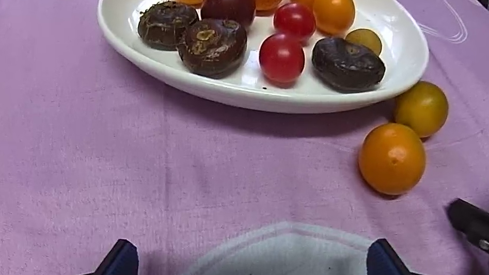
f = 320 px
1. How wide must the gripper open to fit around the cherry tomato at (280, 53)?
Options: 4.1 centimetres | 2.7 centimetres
2.7 centimetres
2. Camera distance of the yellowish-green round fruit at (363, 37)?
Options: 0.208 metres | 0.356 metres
0.208 metres
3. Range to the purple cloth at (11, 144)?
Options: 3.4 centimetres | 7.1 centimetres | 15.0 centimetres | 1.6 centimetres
15.0 centimetres
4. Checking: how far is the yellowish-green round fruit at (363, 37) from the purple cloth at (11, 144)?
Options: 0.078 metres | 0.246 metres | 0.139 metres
0.246 metres
